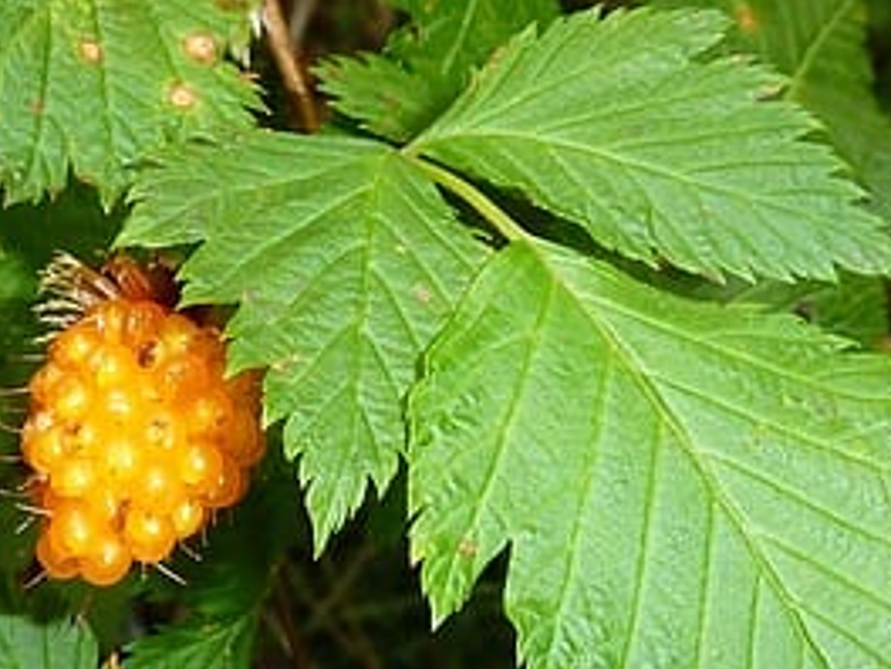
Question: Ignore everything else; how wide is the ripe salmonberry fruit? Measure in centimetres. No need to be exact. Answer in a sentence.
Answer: The ripe salmonberry fruit is approximately 2 cm in width.

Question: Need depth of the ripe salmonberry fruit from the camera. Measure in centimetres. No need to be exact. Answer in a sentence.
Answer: From the look of it, the ripe salmonberry fruit is 17 cm from the camera.

